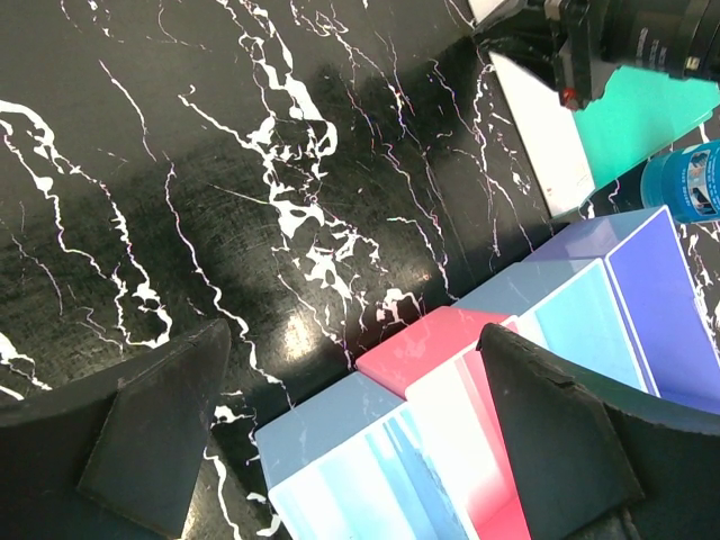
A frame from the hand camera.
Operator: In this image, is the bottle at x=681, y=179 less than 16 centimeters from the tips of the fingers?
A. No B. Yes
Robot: A
